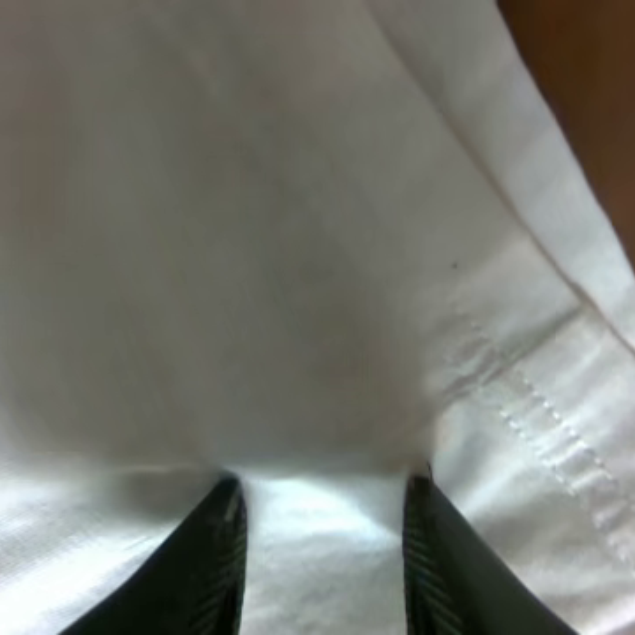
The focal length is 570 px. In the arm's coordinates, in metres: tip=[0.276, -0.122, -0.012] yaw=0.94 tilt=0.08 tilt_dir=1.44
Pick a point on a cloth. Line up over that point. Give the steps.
Cloth: at (191, 239)
Where the gripper would land: (322, 512)
Gap right in the image: about -0.018 m
Gap up in the image: about 0.049 m
Image right, in the arm's axes = (cos(yaw), sin(yaw)) = (cos(0.94), sin(0.94)) = (0.590, 0.808)
Image up, in the arm's axes = (-sin(yaw), cos(yaw)) = (-0.808, 0.590)
Move = gap right * image right + gap up * image up = -0.018 * (0.590, 0.808) + 0.049 * (-0.808, 0.590) = (-0.050, 0.014) m
New position = tip + move = (0.276, -0.122) + (-0.050, 0.014) = (0.226, -0.108) m
Length of the move = sqrt((-0.050)^2 + 0.014^2) = 0.052 m
Lined up before moving (within 0.02 m)? 0.052 >= 0.02, so no
